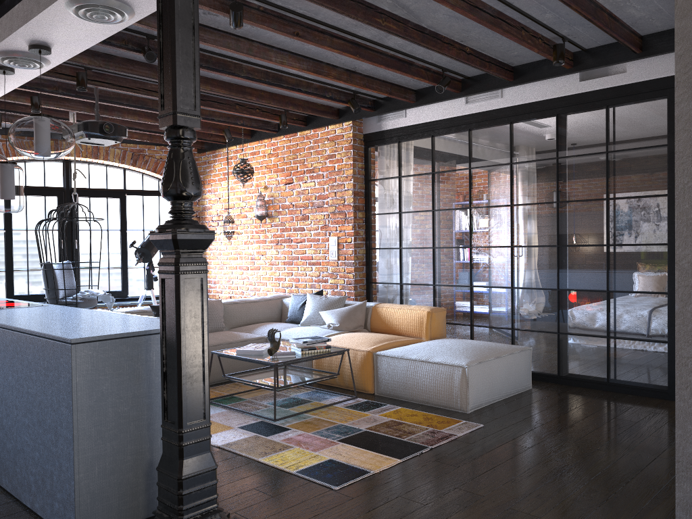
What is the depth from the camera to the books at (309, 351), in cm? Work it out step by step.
Edge pixels: (292, 350), (331, 349)
Real size across the view ≈ 29.7 cm
Size in the image = √((331 − 292)² + (350 − 349)²) = 39 px
Focal length ≈ 600 px
Depth = focal length × real size / size in the image = 600 × 29.7 / 39 = 456.9 cm
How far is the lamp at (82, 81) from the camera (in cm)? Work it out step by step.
Edge pixels: (84, 67), (84, 92)
Real size across the view ≈ 20.1 cm
Size in the image = 92 − 67 = 25 px
Depth = focal length × real size / size in the image = 600 × 20.1 / 25 = 482.4 cm
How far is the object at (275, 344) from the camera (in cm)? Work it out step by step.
Edge pixels: (273, 328), (273, 356)
Real size across the view ≈ 19.9 cm
Size in the image = 356 − 328 = 28 px
Depth = focal length × real size / size in the image = 600 × 19.9 / 28 = 426.4 cm
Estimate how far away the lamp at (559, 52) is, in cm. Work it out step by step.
Edge pixels: (563, 38), (562, 65)
Real size across the view ≈ 19.7 cm
Size in the image = √((563 − 562)² + (65 − 38)²) = 27 px
Depth = focal length × real size / size in the image = 600 × 19.7 / 27 = 437.8 cm
